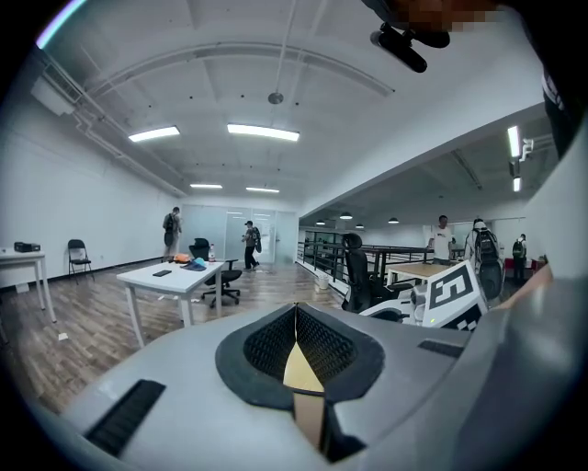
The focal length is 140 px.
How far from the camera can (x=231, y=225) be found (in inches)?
228.97

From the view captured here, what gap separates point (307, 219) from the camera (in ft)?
20.960

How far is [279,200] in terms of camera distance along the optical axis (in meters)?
6.437

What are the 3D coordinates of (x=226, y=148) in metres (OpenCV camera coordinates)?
(-2.180, -2.722, 3.647)

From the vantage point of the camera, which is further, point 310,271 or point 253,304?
point 310,271

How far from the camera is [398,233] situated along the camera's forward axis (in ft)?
21.184

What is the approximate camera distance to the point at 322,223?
21.316 ft

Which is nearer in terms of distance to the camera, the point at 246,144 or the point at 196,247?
the point at 196,247

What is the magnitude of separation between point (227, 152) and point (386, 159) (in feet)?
14.620

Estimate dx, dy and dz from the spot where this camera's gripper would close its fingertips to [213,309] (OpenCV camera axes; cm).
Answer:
(-124.7, 105.3, 164.6)

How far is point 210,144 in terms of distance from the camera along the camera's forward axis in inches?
132.94

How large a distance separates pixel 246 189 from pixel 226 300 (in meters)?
5.025

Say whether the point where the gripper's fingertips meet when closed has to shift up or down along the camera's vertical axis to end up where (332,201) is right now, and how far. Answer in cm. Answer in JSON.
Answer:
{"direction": "up", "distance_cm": 99.1}

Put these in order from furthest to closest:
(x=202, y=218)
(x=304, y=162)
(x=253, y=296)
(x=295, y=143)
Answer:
(x=202, y=218) → (x=304, y=162) → (x=295, y=143) → (x=253, y=296)

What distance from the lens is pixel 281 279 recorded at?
3.764 m

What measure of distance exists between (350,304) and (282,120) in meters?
3.700

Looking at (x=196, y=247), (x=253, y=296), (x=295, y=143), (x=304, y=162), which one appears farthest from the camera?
(x=304, y=162)

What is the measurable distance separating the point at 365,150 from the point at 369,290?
2.439 meters

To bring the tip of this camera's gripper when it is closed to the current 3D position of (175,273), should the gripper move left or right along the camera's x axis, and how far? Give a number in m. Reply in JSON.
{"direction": "left", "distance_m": 0.978}

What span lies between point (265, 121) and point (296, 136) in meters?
1.286

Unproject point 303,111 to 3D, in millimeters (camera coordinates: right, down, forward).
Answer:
(152, -2617, 2353)

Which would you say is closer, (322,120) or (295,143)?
(322,120)

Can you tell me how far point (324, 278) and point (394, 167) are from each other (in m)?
2.588

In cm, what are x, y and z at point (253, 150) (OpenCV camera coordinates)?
(-135.2, -266.9, 383.8)

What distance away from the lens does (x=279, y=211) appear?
6423 millimetres

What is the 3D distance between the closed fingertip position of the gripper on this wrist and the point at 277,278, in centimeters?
389.8

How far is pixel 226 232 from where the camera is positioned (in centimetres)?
574.1
